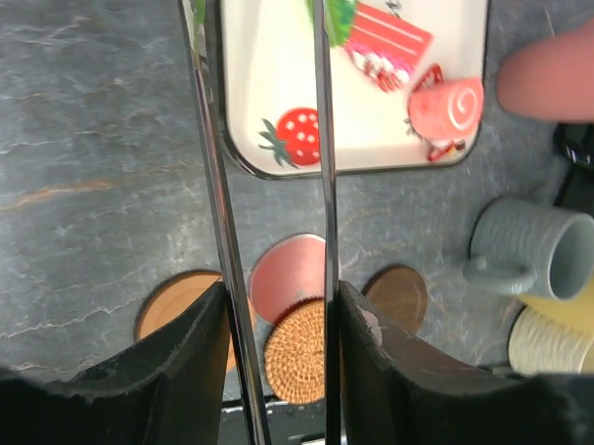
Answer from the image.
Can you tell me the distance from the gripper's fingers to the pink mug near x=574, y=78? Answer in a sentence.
From the fingertips, the distance to the pink mug near x=574, y=78 comes to 361 mm.
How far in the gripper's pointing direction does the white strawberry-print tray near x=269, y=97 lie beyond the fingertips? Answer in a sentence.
To be level with the white strawberry-print tray near x=269, y=97, the gripper must still advance 194 mm.
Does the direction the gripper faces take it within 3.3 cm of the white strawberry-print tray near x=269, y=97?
no
